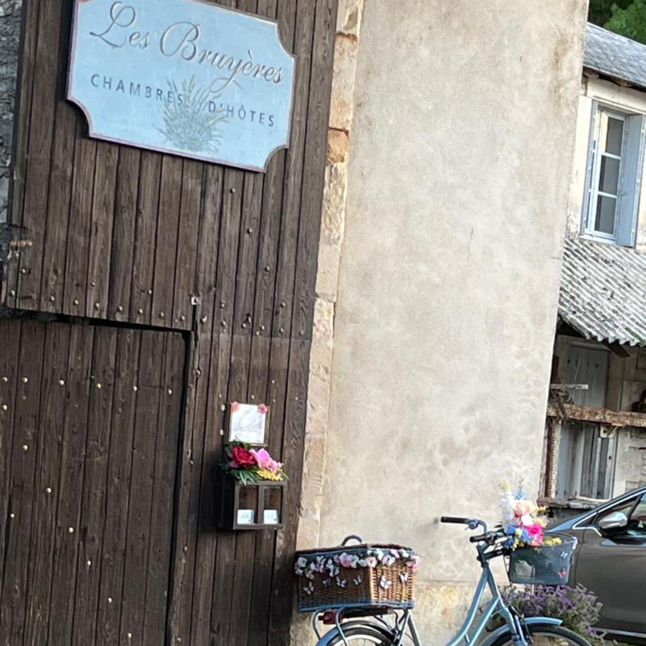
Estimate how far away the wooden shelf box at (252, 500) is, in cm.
668.8
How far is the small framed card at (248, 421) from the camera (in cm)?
677.0
